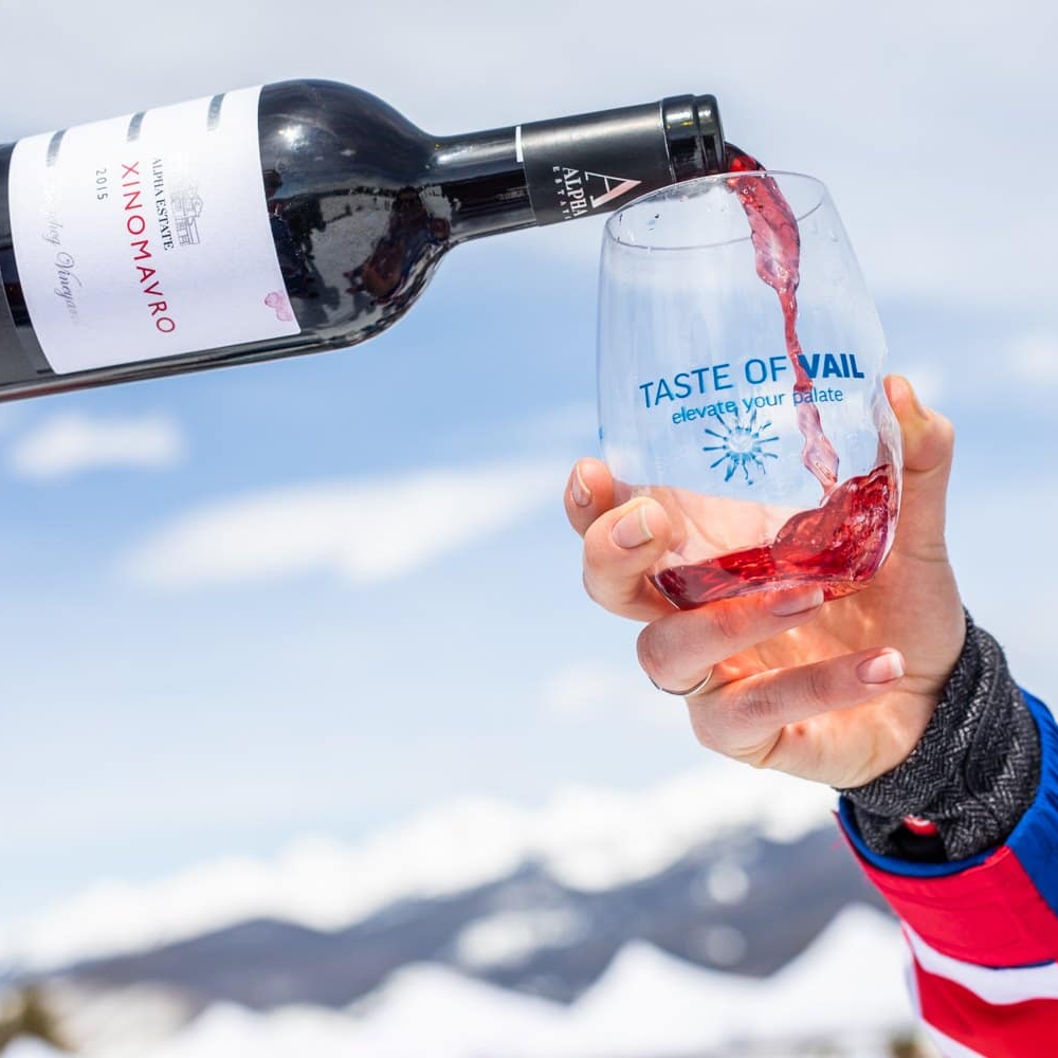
Operator: Can I get the width of the stemless wine glass (mm)? Number only.
Robot: 74
Operator: Can I get the width of the bottle neck (mm)? Number only.
Robot: 30
Operator: Can I get the width of the white bottle label near (149,237) (mm)? Number only.
Robot: 80
Operator: How long would the stemless wine glass be if I held it up to a ruler (mm)? Number only.
Robot: 107
Operator: length the bottle neck please
[mm] Number only.
Robot: 86
Operator: Which is farther out, the bottle neck or the stemless wine glass?
Robot: bottle neck
